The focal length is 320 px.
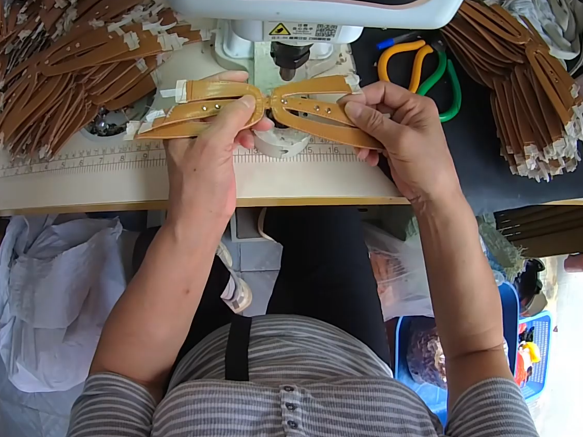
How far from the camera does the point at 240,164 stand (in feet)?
0.95

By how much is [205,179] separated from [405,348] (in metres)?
0.93

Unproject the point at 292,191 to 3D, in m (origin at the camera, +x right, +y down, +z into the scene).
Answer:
(0.001, -0.025, 0.292)

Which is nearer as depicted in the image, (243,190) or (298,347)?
(243,190)

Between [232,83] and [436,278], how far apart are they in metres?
0.26

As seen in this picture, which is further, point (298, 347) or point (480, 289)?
point (298, 347)

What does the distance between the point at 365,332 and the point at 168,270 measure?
0.34 meters

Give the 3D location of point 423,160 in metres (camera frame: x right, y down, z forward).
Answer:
(0.102, -0.044, 0.228)

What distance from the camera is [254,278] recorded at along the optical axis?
1012mm

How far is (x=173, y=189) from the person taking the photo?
0.730ft

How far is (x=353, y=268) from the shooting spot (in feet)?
1.62

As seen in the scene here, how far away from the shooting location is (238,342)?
0.35m

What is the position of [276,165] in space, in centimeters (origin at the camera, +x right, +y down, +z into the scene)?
(-1.4, -4.9, 29.1)

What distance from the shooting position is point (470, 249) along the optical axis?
25.6cm

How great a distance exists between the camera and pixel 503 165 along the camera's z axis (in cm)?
30.8

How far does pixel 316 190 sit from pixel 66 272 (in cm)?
39.4

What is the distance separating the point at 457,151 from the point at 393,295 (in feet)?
2.01

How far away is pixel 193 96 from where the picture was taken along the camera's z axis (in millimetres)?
228

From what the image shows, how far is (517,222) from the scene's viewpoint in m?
0.88

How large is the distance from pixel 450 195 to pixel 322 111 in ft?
0.41
